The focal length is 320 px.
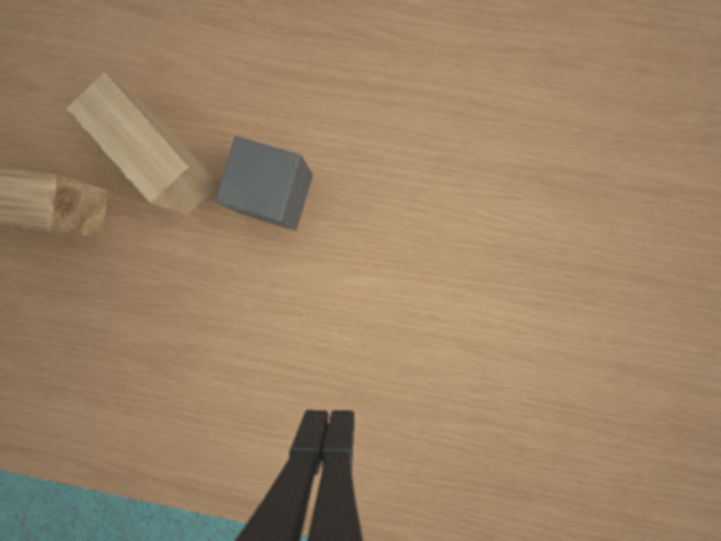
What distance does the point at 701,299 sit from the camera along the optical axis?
19.0 centimetres

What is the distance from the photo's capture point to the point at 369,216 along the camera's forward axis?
198 millimetres

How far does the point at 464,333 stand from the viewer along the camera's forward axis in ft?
0.640

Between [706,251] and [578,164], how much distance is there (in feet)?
0.295

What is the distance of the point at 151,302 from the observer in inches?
8.00

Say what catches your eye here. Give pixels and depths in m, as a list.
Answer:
- block (265, 183): 0.164 m

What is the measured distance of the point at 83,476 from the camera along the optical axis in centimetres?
20.4

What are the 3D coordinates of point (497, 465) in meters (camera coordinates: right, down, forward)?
(0.082, 0.117, 0.193)

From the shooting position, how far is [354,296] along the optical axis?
19.8 centimetres

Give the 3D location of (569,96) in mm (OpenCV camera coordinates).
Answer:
(126, -105, 194)

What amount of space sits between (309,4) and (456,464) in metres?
0.296

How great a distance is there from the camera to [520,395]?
0.193m

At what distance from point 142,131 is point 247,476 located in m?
0.206

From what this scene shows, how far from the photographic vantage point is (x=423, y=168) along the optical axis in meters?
0.197

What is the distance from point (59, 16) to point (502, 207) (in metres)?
0.306
